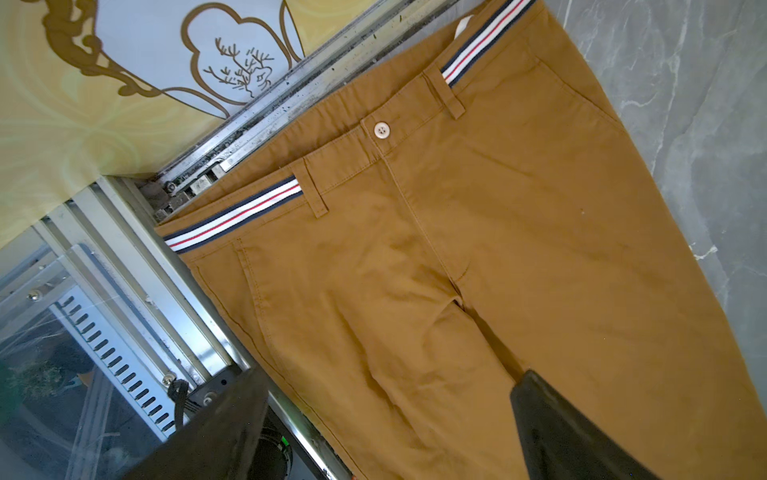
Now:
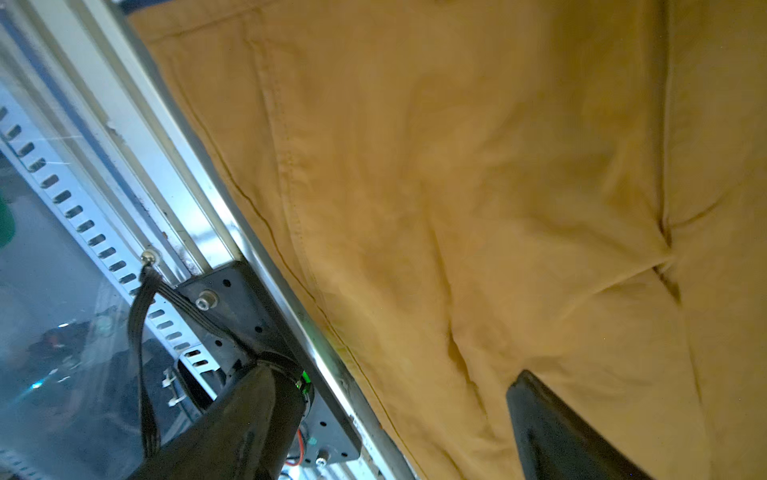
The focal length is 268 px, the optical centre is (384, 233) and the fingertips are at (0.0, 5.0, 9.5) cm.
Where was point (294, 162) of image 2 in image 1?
[262, 298]
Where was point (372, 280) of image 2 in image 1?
[314, 351]
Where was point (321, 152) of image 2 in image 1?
[275, 289]
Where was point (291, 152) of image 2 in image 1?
[259, 293]
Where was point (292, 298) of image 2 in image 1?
[269, 381]
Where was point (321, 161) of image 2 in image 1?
[276, 293]
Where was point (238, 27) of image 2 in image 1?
[231, 247]
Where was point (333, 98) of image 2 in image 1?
[278, 263]
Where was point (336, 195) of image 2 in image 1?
[286, 309]
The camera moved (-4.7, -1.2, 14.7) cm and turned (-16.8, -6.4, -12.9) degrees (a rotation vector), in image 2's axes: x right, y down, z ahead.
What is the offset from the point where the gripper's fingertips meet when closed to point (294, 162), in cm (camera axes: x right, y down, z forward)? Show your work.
Same point in image 1: (262, 298)
Lens distortion: small, but non-square pixels can throw off triangulation
Estimated depth ≈ 13.9 cm
Right of the camera ≈ -4.7 cm
Down from the camera ≈ -3.4 cm
Offset = (right, down, depth) - fingertips = (-4.7, -3.4, 13.9) - (0.0, 5.0, 9.5) = (-4.7, -8.4, 4.4) cm
Would the fingertips close on that exact spot? no
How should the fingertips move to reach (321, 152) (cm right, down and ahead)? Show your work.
Same point in image 1: (275, 289)
Lens distortion: small, but non-square pixels can throw off triangulation
Estimated depth ≈ 13.7 cm
Right of the camera ≈ -3.3 cm
Down from the camera ≈ -3.9 cm
Offset = (right, down, depth) - fingertips = (-3.3, -3.9, 13.7) - (0.0, 5.0, 9.5) = (-3.3, -8.9, 4.2) cm
Would the fingertips close on that exact spot? no
